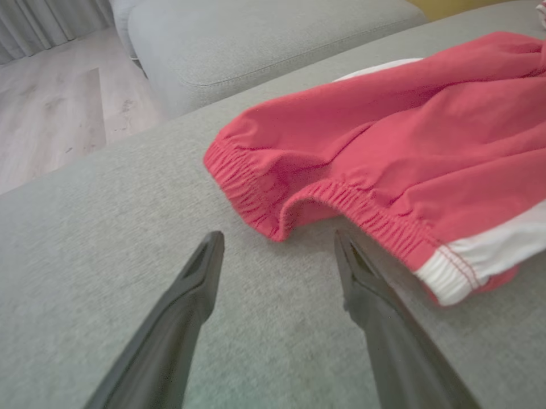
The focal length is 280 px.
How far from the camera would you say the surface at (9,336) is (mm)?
around 140 mm
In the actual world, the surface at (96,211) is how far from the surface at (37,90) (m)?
around 2.16 m
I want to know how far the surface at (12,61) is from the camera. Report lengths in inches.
around 100 in
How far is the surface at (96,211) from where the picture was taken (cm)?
around 20 cm
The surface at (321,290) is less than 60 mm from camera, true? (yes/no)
no
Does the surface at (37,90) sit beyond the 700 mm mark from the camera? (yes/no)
yes
